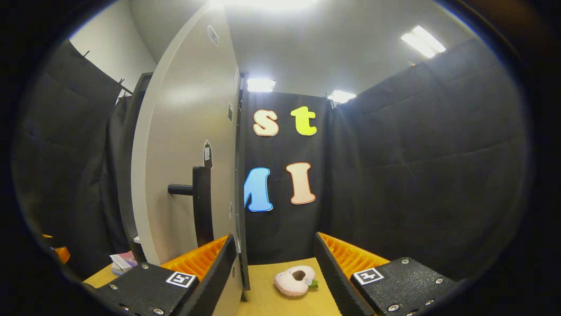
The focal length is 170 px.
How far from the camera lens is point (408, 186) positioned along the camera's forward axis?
0.637 meters

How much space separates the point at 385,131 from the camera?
822 mm

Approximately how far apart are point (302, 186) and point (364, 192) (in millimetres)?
383

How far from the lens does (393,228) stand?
25.26 inches

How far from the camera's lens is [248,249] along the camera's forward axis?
0.869 m

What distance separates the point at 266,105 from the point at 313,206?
0.873 meters

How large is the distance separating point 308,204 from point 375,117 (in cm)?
74.6

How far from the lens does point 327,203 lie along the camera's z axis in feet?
3.386

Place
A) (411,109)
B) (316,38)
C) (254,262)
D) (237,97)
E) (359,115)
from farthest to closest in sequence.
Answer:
(316,38)
(359,115)
(254,262)
(411,109)
(237,97)

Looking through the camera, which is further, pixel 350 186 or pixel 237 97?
pixel 350 186

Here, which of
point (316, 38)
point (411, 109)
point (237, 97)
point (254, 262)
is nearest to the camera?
point (237, 97)

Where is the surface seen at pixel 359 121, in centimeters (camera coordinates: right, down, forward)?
(53.0, -27.7, 101.8)

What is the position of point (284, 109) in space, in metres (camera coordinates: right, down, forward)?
(0.035, -0.419, 1.230)

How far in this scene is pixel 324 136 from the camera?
1.211m

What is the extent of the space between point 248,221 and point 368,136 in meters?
0.923

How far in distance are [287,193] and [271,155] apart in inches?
11.56

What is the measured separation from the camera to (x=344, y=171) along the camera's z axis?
103.6 centimetres

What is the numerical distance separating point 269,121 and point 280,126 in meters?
0.089

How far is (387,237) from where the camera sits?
651 mm

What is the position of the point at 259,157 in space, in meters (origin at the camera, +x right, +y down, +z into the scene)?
(-0.132, -0.004, 1.041)

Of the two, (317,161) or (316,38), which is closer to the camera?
(317,161)

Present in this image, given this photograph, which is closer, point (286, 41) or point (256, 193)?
point (256, 193)

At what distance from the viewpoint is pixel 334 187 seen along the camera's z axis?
1.056 m
